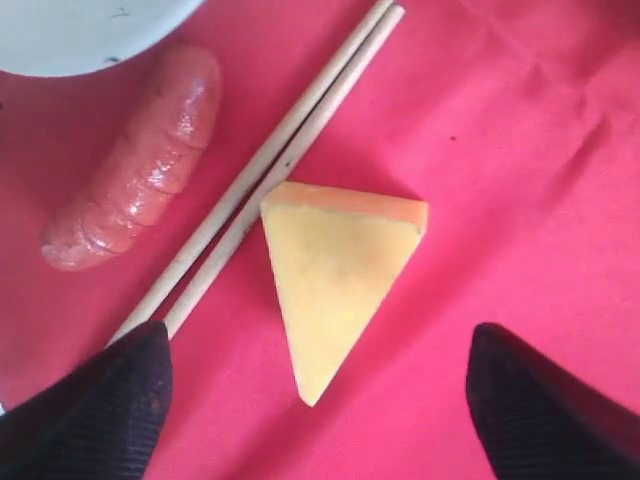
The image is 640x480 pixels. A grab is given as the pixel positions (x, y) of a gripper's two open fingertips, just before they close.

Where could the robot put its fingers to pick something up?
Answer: [[269, 283], [460, 254]]

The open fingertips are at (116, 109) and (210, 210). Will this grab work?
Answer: Yes

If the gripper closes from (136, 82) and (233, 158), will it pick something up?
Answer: Yes

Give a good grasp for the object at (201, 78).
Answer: [[107, 127], [208, 215]]

